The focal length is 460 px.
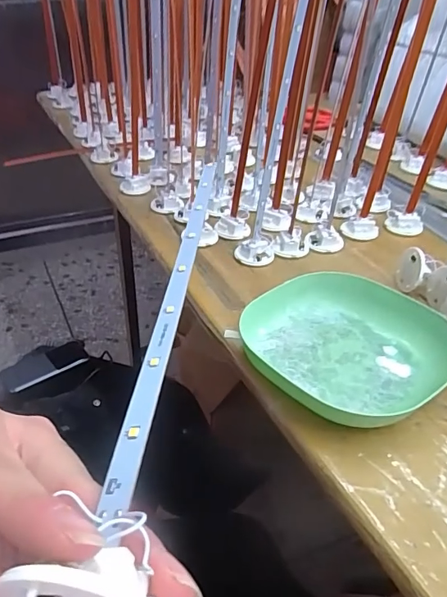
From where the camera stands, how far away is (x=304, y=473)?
3.659ft

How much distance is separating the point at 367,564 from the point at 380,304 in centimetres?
76.0

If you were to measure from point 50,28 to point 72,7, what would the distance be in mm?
112

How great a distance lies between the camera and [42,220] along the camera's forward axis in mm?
2129

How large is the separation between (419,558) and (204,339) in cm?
99.5

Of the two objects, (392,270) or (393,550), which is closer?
(393,550)

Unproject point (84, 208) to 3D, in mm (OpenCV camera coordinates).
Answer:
(-637, -364, 2091)

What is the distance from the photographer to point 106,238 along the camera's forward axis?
211.8cm

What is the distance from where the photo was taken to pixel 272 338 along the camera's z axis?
36.4 cm

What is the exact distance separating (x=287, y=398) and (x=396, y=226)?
303mm

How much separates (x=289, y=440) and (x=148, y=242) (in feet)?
0.928

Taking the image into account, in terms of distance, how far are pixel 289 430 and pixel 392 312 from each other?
142 millimetres

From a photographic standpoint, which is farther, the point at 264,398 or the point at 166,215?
the point at 166,215

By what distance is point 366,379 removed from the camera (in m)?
0.346

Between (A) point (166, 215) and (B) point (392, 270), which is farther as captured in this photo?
(A) point (166, 215)

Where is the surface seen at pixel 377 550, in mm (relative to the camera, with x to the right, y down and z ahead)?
(84, 143, 248)

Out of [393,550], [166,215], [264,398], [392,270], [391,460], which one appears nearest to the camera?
[393,550]

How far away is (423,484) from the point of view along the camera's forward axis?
11.03 inches

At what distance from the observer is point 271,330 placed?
0.369m

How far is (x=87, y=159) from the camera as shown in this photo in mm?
694

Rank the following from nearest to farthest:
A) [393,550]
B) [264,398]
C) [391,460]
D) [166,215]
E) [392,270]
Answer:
[393,550], [391,460], [264,398], [392,270], [166,215]

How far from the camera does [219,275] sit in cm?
45.8

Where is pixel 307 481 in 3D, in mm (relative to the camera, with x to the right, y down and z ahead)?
(200, 468, 1112)
